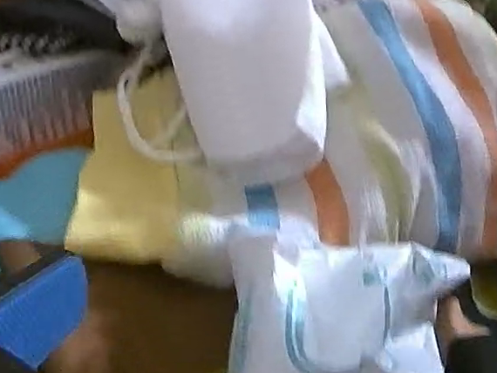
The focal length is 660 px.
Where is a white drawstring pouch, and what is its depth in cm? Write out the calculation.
Pixel: (241, 48)
Opposite edges: (119, 20), (343, 83)
Size in the image = √((343 − 119)² + (83 − 20)²) = 233 px
Actual size ≈ 9.2 cm
Distance from the camera = focal length × actual size / size in the image = 660 × 9.2 / 233 = 26.1 cm
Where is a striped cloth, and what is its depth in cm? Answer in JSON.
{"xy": [429, 109], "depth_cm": 23.1}
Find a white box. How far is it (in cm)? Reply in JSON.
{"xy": [10, 105], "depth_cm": 26.2}
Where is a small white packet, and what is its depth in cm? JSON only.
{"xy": [333, 335], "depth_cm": 15.7}
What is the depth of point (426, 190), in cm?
22.1
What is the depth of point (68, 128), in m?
0.28
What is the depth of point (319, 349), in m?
0.15
